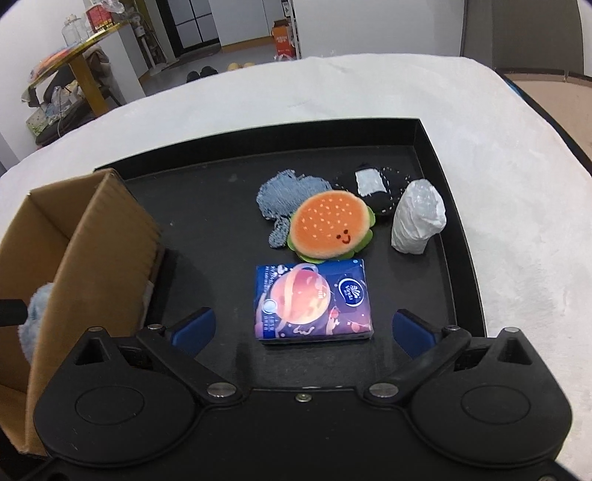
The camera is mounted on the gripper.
<question>How long is the blue tissue pack from one end to the other?</question>
<answer>2.3 inches</answer>
<question>Of the black tray and the box, which one is farther from the camera?</question>
<answer>the black tray</answer>
<question>What's the depth to the burger plush?</question>
<answer>6.9 inches</answer>
<question>What's the blue tissue pack's width?</question>
<answer>1.6 inches</answer>
